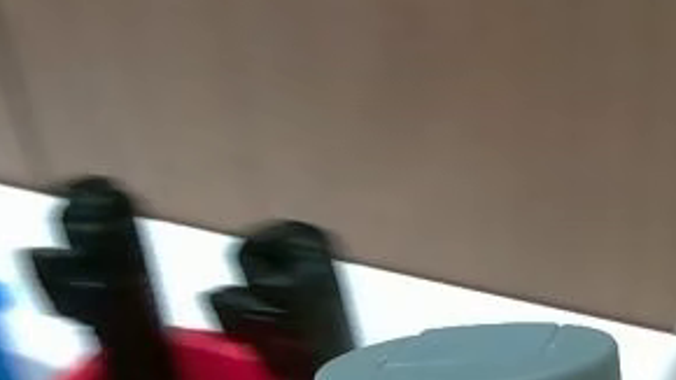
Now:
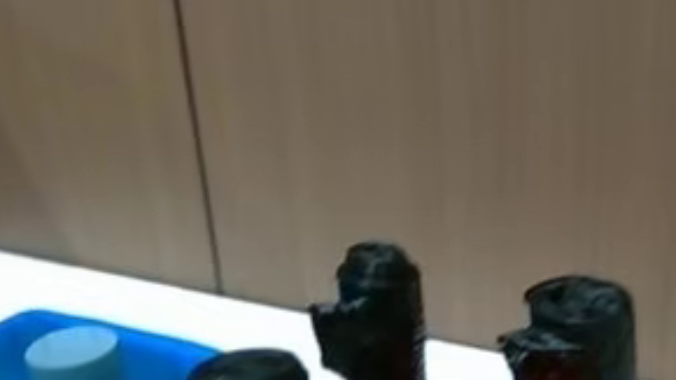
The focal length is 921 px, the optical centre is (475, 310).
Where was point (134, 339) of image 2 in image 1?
out of view
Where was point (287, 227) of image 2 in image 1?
[99, 121]
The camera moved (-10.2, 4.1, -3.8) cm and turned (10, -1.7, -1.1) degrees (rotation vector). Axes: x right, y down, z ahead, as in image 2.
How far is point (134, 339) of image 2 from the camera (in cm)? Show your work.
Match in image 1: out of view, so can't triangulate
Depth ≈ 55.0 cm
